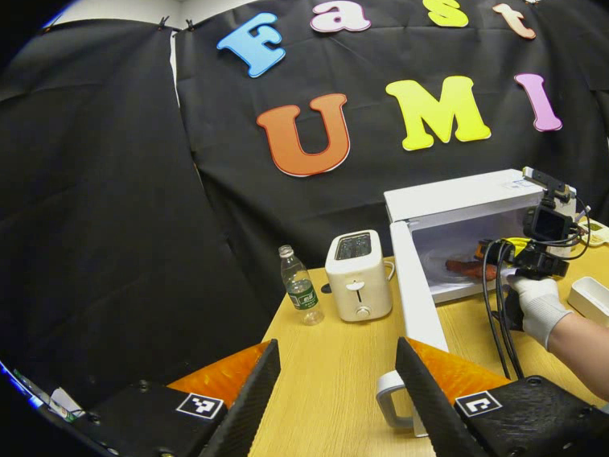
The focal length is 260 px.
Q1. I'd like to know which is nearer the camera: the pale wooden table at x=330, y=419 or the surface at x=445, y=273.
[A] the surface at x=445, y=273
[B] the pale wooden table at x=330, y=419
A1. B

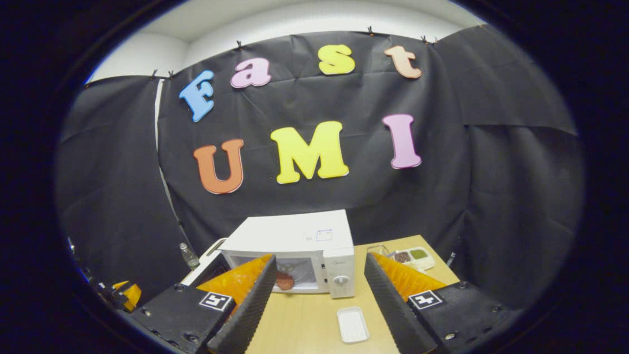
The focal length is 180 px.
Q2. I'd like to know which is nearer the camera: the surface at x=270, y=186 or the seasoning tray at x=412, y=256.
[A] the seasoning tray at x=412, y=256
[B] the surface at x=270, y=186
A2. A

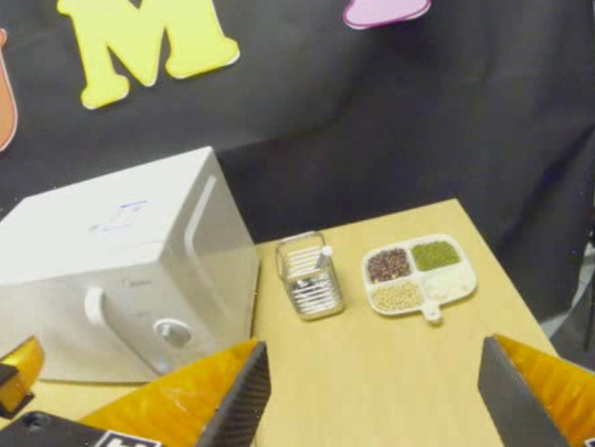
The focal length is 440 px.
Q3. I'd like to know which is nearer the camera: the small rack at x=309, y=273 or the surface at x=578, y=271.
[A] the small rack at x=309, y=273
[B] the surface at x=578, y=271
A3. A

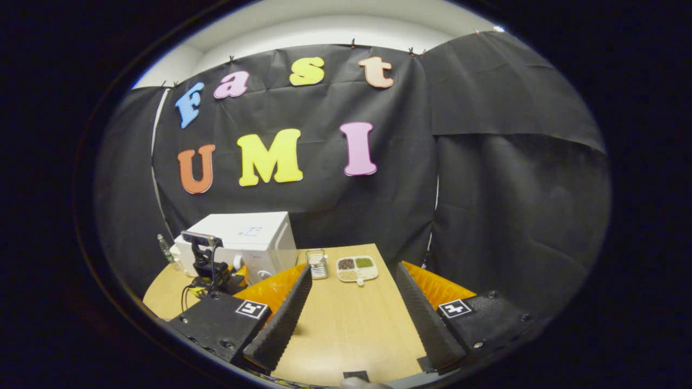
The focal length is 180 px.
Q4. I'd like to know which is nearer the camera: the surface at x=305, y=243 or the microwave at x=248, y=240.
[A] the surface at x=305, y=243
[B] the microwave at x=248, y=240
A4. B

